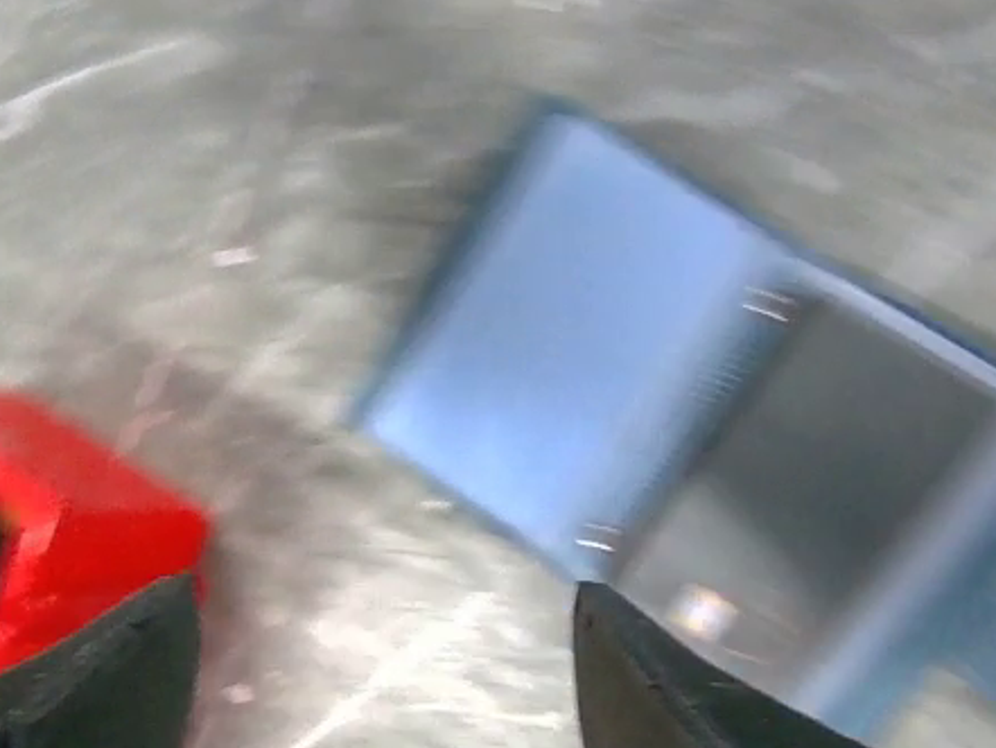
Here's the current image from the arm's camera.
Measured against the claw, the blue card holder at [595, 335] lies right.
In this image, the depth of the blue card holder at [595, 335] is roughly 242 millimetres.
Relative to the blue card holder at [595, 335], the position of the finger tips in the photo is lower.
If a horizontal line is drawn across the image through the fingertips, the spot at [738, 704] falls below it.
